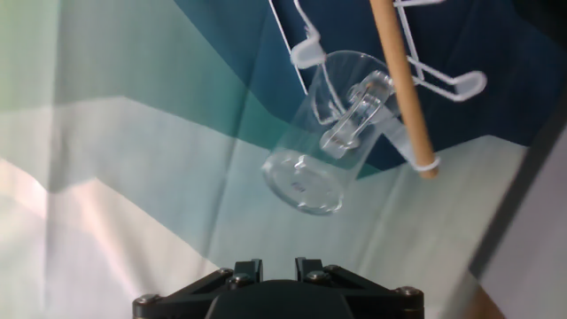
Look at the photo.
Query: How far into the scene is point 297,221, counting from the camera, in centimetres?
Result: 54.4 centimetres or so.
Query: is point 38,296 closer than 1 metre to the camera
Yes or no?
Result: Yes
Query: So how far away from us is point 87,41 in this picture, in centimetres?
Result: It's 43.2 centimetres away.
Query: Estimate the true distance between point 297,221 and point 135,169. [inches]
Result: 8.6 inches or so.
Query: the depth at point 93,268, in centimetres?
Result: About 54.3 centimetres.
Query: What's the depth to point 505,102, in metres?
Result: Somewhere near 0.497 metres.
